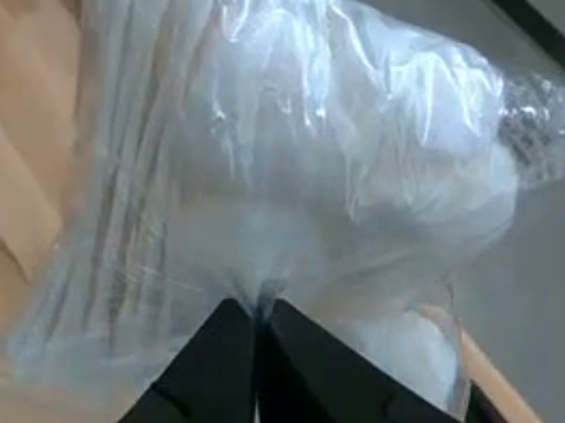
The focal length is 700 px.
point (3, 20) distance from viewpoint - 40.7 cm
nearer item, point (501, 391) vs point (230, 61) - point (230, 61)
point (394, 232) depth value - 16.0 cm
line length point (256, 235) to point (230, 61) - 3.8 cm
